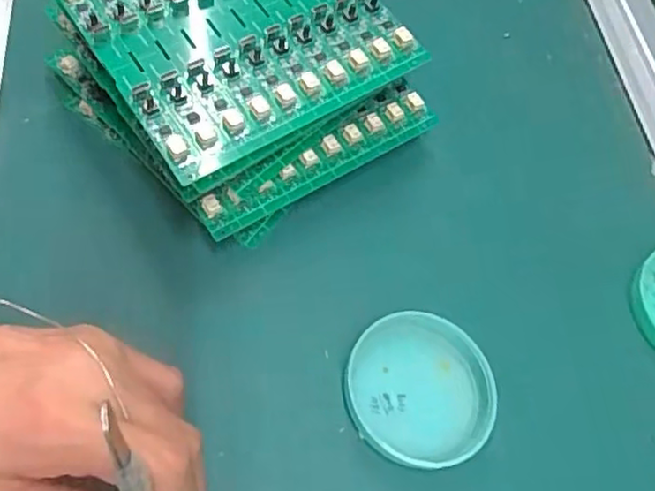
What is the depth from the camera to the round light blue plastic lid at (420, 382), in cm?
29.2
